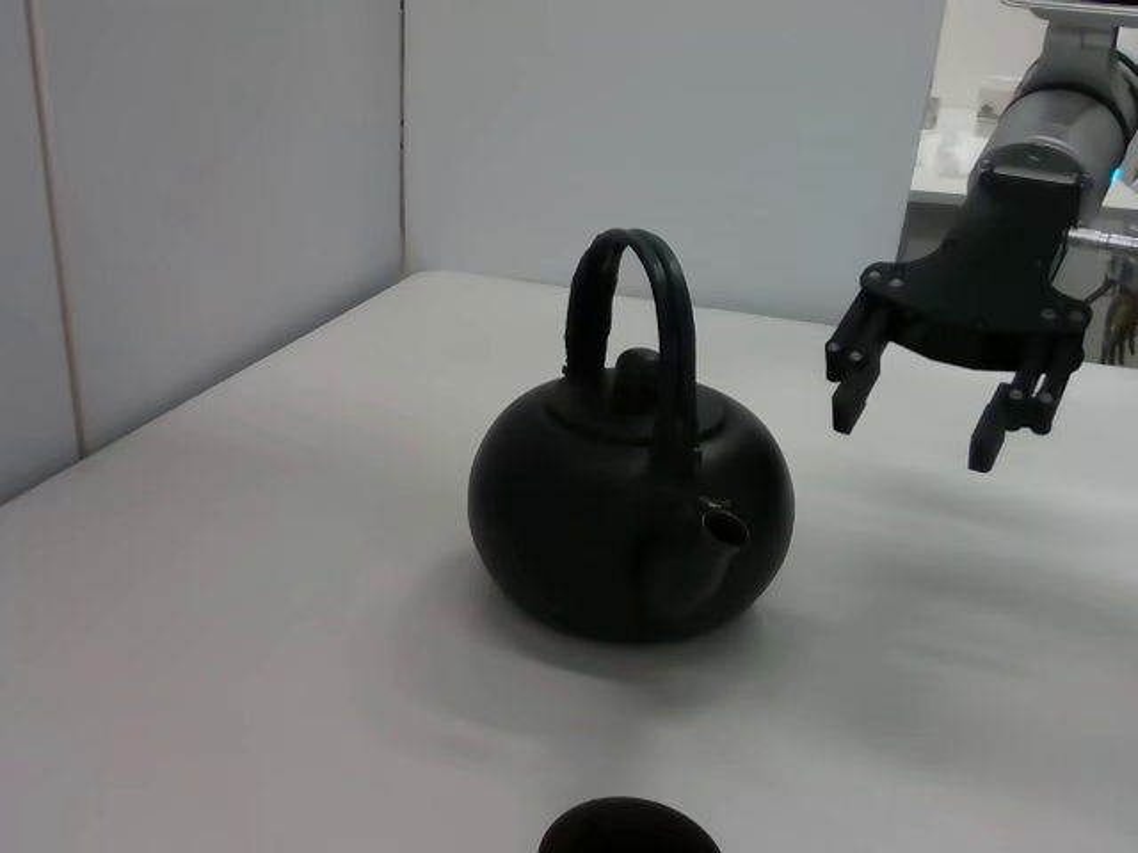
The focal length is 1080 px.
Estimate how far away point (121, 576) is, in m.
0.46
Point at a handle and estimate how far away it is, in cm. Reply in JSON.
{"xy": [594, 279], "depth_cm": 44.1}
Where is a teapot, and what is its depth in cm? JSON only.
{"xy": [630, 507], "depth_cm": 39.0}
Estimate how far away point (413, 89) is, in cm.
85.5
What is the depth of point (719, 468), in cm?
39.6
